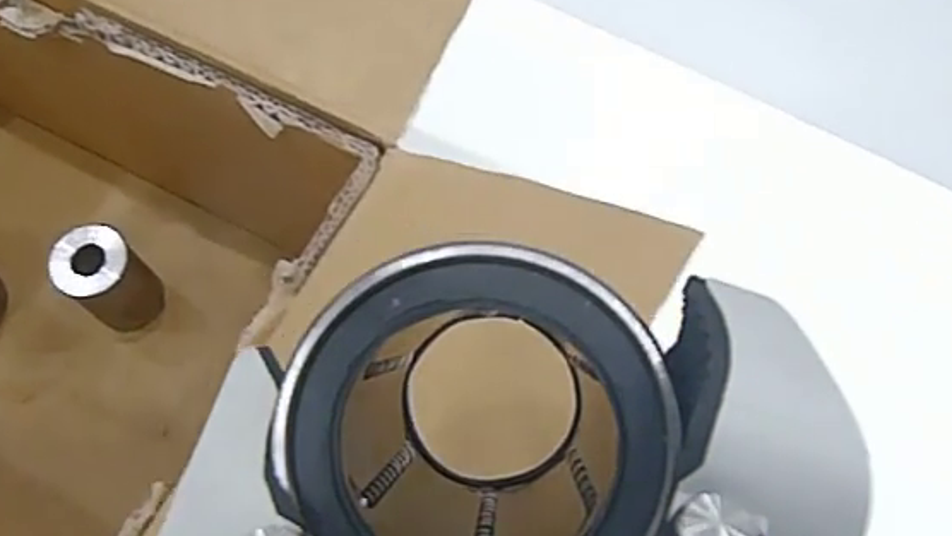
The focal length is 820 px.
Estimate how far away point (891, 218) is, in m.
0.47
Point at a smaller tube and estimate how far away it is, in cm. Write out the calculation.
Pixel: (95, 262)
Opposite edges: (61, 234), (150, 323)
Size in the image = √((150 - 61)² + (323 - 234)²) = 126 px
Real size ≈ 6.0 cm
Distance = focal length · real size / size in the image = 820 · 6.0 / 126 = 39.0 cm
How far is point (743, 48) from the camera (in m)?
1.24
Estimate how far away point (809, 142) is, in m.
0.48
